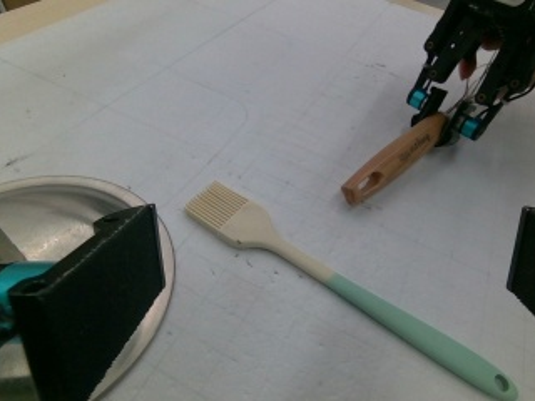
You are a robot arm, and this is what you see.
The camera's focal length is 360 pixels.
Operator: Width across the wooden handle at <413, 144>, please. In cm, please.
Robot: 2.2
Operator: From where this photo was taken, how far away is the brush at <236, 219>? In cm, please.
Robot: 21.8
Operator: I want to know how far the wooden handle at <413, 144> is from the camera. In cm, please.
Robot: 26.8
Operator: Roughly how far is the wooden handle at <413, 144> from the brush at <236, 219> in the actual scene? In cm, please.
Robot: 14.3
